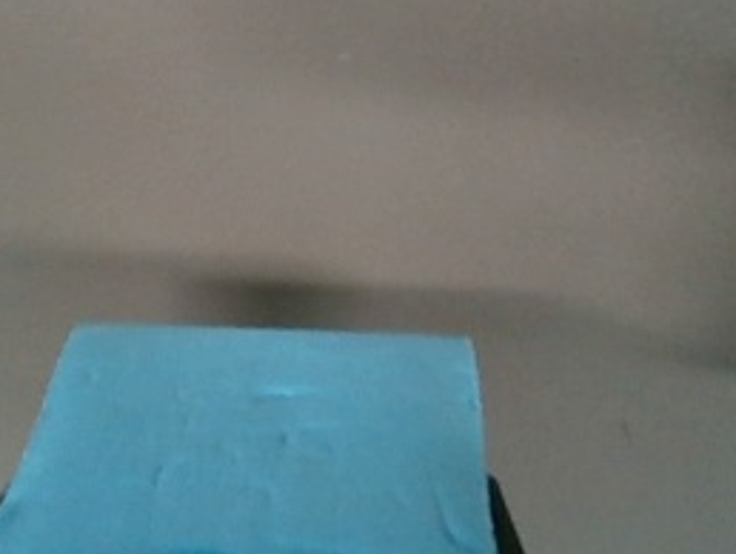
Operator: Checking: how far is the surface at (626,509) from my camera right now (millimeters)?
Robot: 242
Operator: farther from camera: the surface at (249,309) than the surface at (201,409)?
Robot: yes
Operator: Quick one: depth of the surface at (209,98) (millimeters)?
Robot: 198
